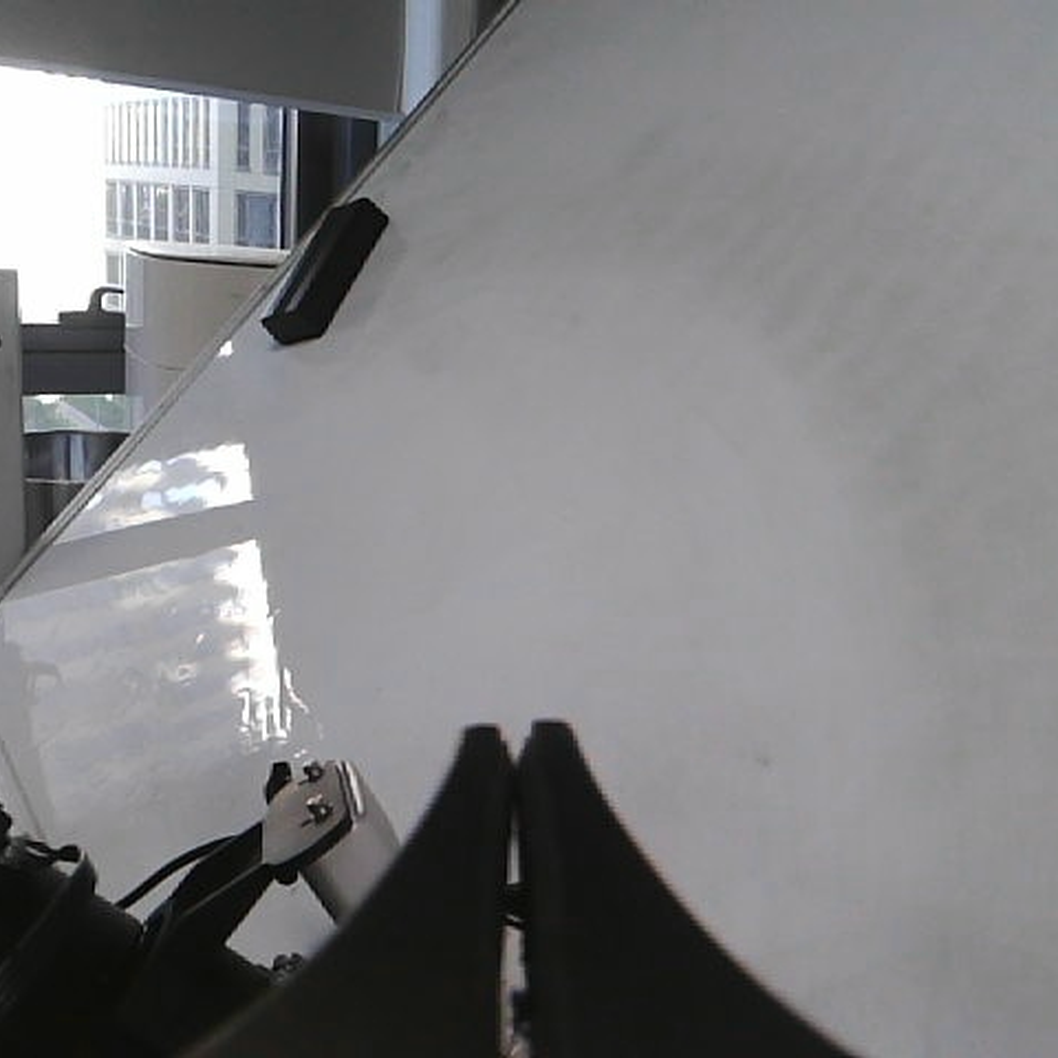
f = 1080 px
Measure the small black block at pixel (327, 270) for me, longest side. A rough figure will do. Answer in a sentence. I'd put the small black block at pixel (327, 270) at 12 centimetres.
